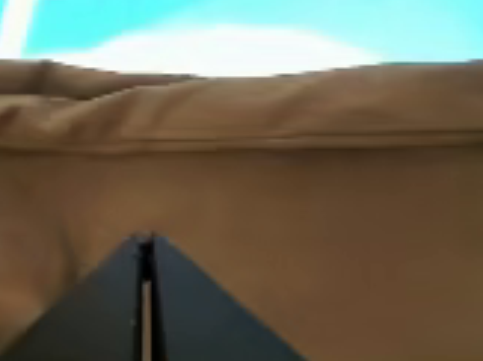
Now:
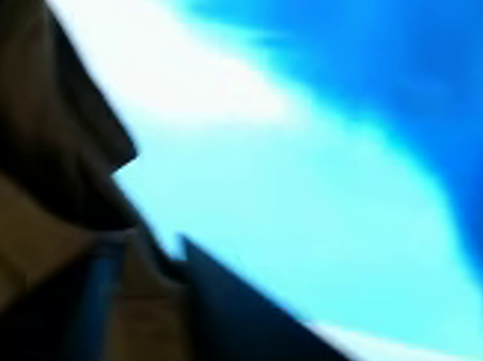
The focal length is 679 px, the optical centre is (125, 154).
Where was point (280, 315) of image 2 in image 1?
on the gripper
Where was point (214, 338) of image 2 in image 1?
on the gripper
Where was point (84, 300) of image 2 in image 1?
on the gripper
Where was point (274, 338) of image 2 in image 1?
on the gripper
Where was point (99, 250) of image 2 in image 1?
on the gripper
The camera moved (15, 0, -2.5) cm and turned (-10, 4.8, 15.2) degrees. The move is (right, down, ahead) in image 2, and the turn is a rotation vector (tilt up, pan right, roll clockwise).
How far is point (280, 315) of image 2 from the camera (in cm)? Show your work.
Same point in image 1: it moves with the camera, so can't triangulate
Estimated depth ≈ 12.0 cm
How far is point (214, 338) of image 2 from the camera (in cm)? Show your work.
Same point in image 1: it moves with the camera, so can't triangulate
Estimated depth ≈ 11.4 cm
